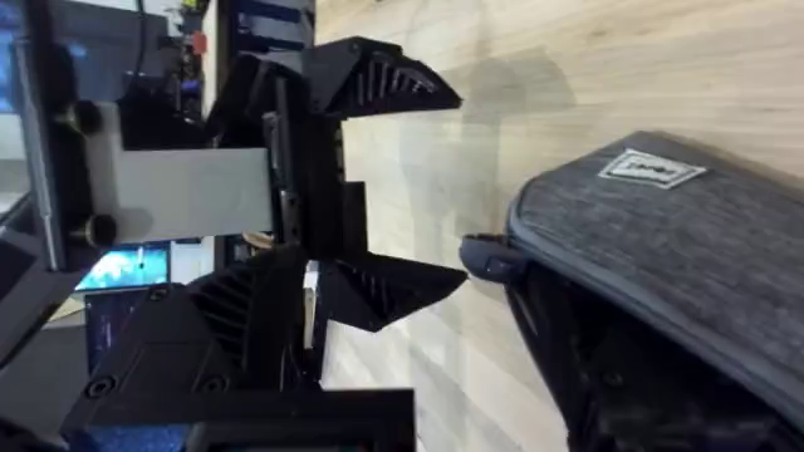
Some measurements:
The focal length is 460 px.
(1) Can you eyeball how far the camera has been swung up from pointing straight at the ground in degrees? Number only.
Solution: 64
